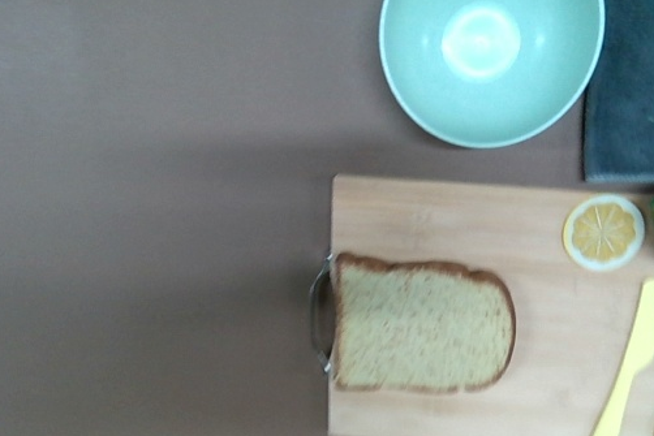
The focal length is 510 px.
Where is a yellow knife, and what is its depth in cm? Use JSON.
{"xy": [642, 344], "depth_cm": 40.4}
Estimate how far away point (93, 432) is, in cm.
49.8
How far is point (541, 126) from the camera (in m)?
0.32
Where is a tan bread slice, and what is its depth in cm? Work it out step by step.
Position in the image: (427, 327)
Edge pixels: (337, 320), (515, 328)
Size in pixels = √((515 - 337)² + (328 - 320)²) = 178 px
Physical size ≈ 14.7 cm
Depth = focal length × physical size / size in pixels = 510 × 14.7 / 178 = 42.1 cm
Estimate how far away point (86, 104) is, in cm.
38.7
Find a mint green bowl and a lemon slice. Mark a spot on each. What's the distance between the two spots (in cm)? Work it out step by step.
Mint green bowl: pixel (491, 44), depth ≈ 34.1 cm
Lemon slice: pixel (605, 229), depth ≈ 37.4 cm
Offset across the image ≈ 15.3 cm
Depth offset = 37.4 - 34.1 = 3.3 cm
Distance = √(offset across the image² + depth offset²) = √(15.3² + 3.3²) = 15.7 cm
